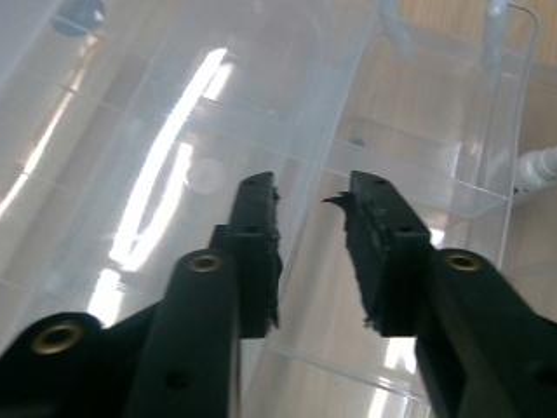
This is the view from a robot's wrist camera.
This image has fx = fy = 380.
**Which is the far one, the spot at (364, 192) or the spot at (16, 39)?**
spot at (16, 39)

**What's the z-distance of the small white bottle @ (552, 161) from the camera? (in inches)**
9.4

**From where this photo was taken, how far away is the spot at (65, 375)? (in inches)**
2.1

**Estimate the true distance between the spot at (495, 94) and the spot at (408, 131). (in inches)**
3.6

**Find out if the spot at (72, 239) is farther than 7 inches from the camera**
Yes.

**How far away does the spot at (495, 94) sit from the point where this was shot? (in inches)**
13.1

